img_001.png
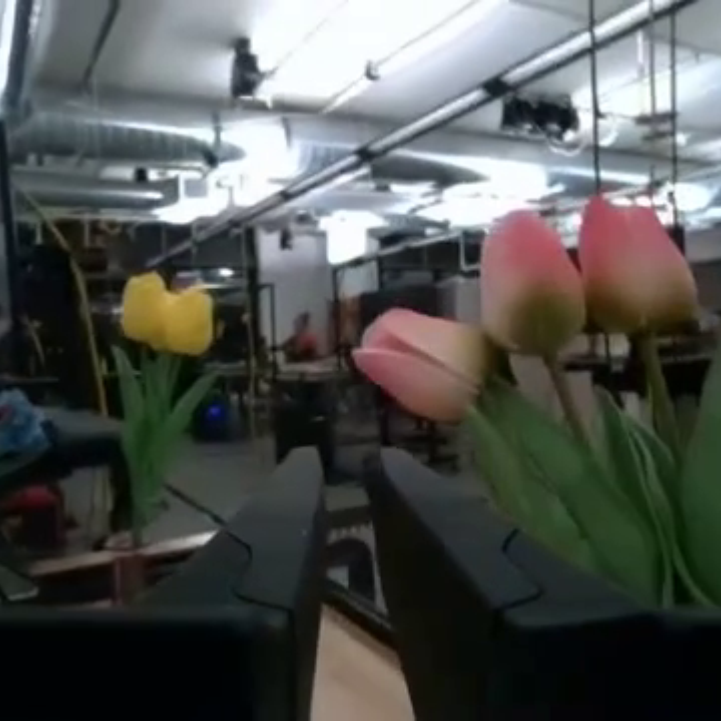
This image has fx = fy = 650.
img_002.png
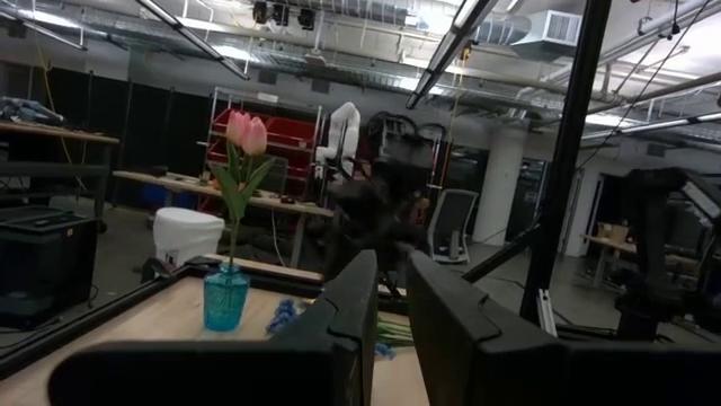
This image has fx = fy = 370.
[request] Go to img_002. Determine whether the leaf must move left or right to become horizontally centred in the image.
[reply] Right.
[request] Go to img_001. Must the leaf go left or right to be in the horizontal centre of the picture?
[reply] Left.
